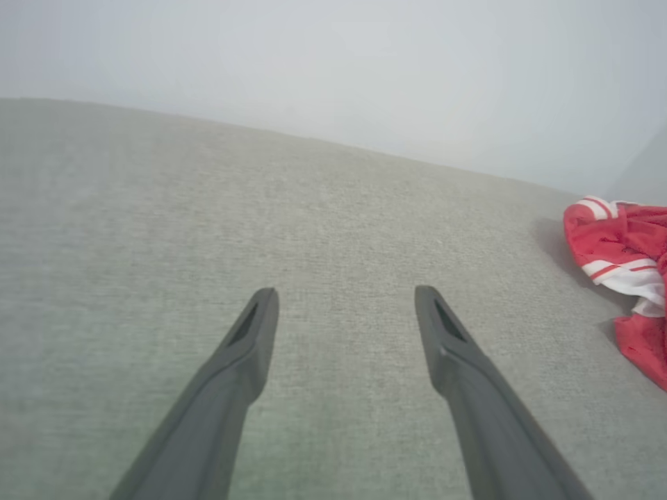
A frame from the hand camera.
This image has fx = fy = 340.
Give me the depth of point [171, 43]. 47.9 centimetres
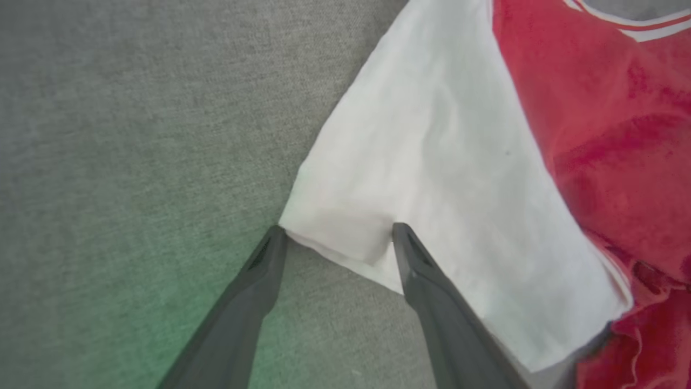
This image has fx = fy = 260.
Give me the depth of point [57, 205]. 7.4 centimetres
